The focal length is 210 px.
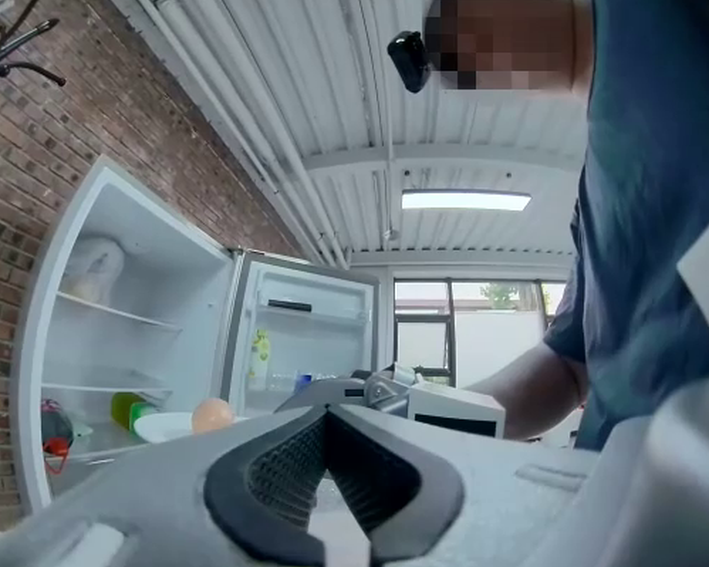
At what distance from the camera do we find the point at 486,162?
5.526ft

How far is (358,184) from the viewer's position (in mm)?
2314

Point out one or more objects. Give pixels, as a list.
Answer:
- plate (169, 428)

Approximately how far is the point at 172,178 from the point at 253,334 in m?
1.110

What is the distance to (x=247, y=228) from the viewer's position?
170.7cm

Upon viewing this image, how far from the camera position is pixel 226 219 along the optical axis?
4.677ft

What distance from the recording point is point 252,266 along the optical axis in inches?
24.63

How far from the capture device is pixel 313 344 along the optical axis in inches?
24.04

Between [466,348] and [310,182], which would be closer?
[310,182]

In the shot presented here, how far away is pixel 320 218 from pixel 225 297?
1809 millimetres

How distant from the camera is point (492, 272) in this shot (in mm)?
3438

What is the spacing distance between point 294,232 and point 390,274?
5.898 feet

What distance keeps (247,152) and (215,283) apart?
128.0 centimetres

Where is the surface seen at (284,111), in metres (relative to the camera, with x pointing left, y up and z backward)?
(0.538, 1.439, -1.475)

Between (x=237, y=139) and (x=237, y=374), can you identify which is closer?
(x=237, y=374)

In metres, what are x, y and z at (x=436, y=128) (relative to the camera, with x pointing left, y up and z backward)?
(-0.736, 1.359, -1.639)

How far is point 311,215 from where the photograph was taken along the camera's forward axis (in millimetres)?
2338

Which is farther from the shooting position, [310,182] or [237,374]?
[310,182]
